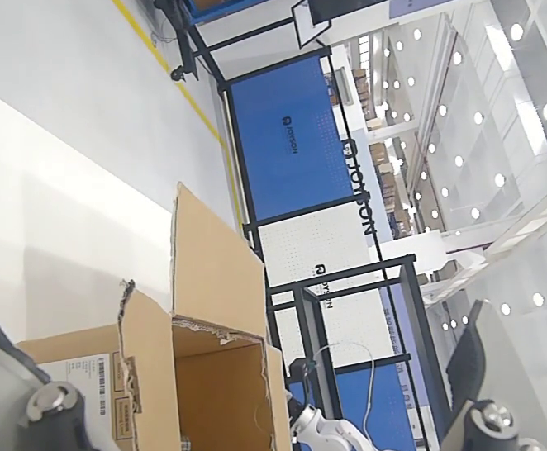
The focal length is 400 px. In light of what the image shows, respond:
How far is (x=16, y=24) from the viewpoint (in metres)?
1.49

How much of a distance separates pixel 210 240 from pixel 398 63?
19.741 ft

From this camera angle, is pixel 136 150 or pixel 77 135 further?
pixel 136 150

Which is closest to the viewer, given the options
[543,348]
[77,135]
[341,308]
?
[77,135]

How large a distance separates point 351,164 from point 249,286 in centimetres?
320.6

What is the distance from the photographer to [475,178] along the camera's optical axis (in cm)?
611.5

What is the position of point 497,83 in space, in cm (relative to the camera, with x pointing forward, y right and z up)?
(520.0, 285.0, 180.8)

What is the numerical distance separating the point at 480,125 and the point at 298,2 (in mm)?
3932

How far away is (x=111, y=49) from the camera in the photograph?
2.16 metres

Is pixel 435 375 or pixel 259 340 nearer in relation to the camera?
pixel 259 340

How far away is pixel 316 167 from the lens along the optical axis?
3.64m

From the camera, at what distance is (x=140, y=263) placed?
60.8 centimetres

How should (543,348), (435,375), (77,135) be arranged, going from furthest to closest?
(543,348) > (77,135) > (435,375)

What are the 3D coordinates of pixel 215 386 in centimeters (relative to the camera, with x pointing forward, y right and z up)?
(57.9, -9.0, -24.5)

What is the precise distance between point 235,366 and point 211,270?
0.24 m

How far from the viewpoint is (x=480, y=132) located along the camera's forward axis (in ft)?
19.42

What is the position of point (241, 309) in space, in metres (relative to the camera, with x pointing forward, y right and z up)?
(0.497, -0.041, -0.107)

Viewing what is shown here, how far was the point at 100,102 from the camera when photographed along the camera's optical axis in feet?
6.28

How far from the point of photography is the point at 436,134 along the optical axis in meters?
6.44

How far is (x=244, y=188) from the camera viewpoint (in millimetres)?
3764

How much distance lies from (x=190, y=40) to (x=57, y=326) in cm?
331.4

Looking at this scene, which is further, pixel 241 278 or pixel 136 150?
pixel 136 150

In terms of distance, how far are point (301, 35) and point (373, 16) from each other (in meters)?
0.89
